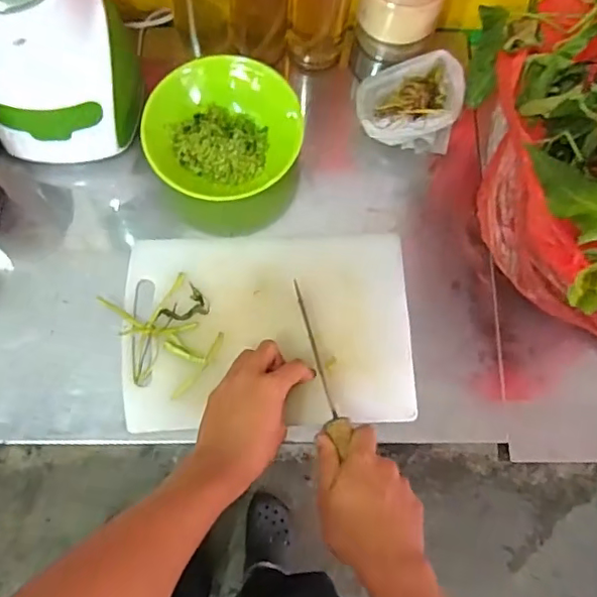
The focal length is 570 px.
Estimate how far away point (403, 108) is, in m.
0.614
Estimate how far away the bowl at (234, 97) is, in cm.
63.3
